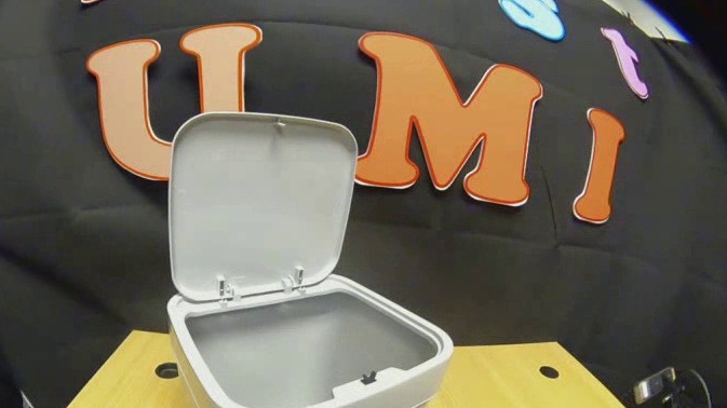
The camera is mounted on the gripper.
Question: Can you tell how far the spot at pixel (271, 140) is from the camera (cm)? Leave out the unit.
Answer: 32.5

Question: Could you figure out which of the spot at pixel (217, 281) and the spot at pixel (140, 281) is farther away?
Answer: spot at pixel (140, 281)

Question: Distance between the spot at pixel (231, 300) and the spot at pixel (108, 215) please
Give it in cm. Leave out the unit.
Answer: 38.0

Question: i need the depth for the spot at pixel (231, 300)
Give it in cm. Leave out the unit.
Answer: 33.3

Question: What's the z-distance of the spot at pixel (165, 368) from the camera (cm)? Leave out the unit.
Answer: 51.7

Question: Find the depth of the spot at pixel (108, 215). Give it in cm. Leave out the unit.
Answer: 50.8

